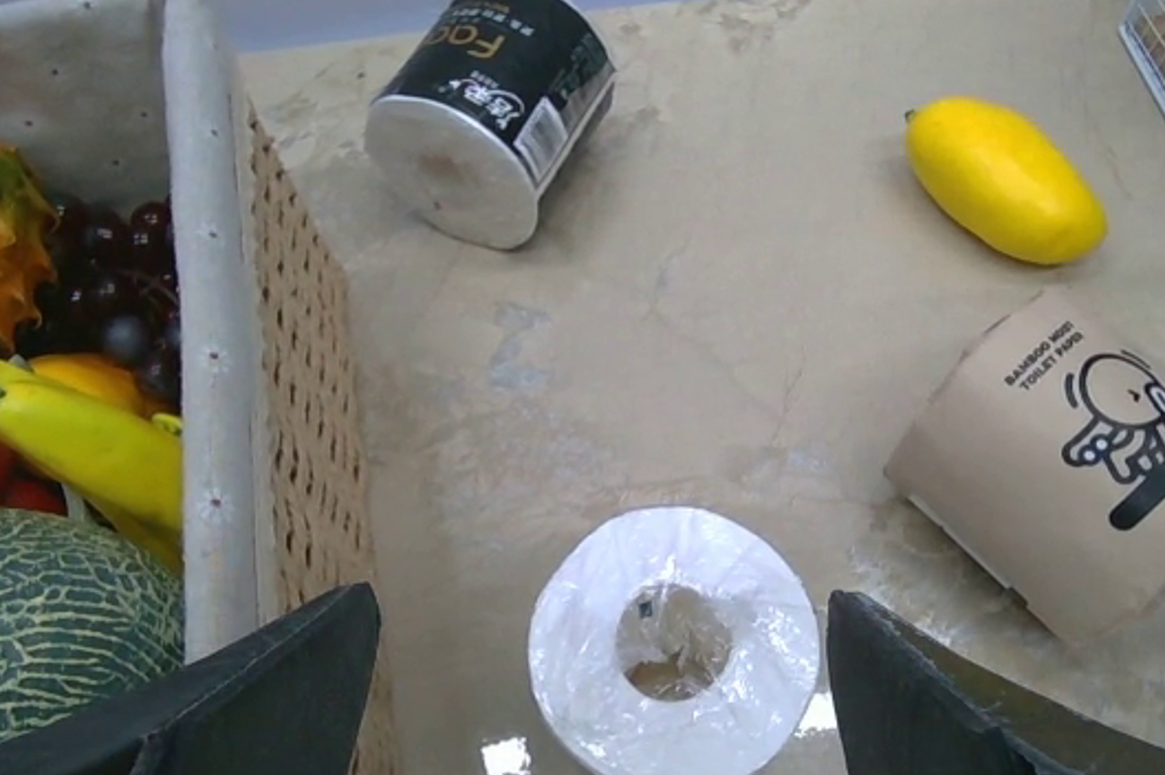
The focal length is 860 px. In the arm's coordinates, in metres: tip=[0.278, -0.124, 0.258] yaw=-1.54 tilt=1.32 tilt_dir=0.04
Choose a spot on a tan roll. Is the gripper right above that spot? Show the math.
Tan roll: pixel (1084, 465)
Spot straight below the gripper: (633, 752)
Offset right in the picture ≈ 0.169 m
Offset up in the picture ≈ 0.103 m
Picture right, in the arm's axes = (cos(yaw), sin(yaw)) = (cos(-1.54), sin(-1.54)) = (0.031, -1.000)
Picture up, in the arm's axes = (-sin(yaw), cos(yaw)) = (1.000, 0.031)
Move = offset right × picture right + offset up × picture up = 0.169 × (0.031, -1.000) + 0.103 × (1.000, 0.031) = (0.108, -0.166) m
Goal = tip + move = (0.278, -0.124) + (0.108, -0.166) = (0.386, -0.290) m
Length of the move = √(0.108² + (-0.166)²) = 0.198 m
Lined up (within 0.02 m)? 0.198 ≥ 0.02, so no
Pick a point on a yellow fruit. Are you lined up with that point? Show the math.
Yellow fruit: pixel (1003, 175)
Spot straight below the gripper: (633, 752)
Offset right in the picture ≈ 0.189 m
Offset up in the picture ≈ 0.294 m
Picture right, in the arm's axes = (cos(yaw), sin(yaw)) = (cos(-1.54), sin(-1.54)) = (0.031, -1.000)
Picture up, in the arm's axes = (-sin(yaw), cos(yaw)) = (1.000, 0.031)
Move = offset right × picture right + offset up × picture up = 0.189 × (0.031, -1.000) + 0.294 × (1.000, 0.031) = (0.300, -0.180) m
Goal = tip + move = (0.278, -0.124) + (0.300, -0.180) = (0.578, -0.304) m
Length of the move = √(0.300² + (-0.180)²) = 0.350 m
Lined up (within 0.02 m)? 0.350 ≥ 0.02, so no
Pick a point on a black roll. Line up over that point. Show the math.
Black roll: pixel (492, 102)
Spot straight below the gripper: (633, 752)
Offset right in the picture ≈ -0.070 m
Offset up in the picture ≈ 0.303 m
Picture right, in the arm's axes = (cos(yaw), sin(yaw)) = (cos(-1.54), sin(-1.54)) = (0.031, -1.000)
Picture up, in the arm's axes = (-sin(yaw), cos(yaw)) = (1.000, 0.031)
Move = offset right × picture right + offset up × picture up = -0.070 × (0.031, -1.000) + 0.303 × (1.000, 0.031) = (0.301, 0.079) m
Goal = tip + move = (0.278, -0.124) + (0.301, 0.079) = (0.579, -0.045) m
Length of the move = √(0.301² + 0.079²) = 0.311 m
Already lined up (within 0.02 m)? 0.311 ≥ 0.02, so no
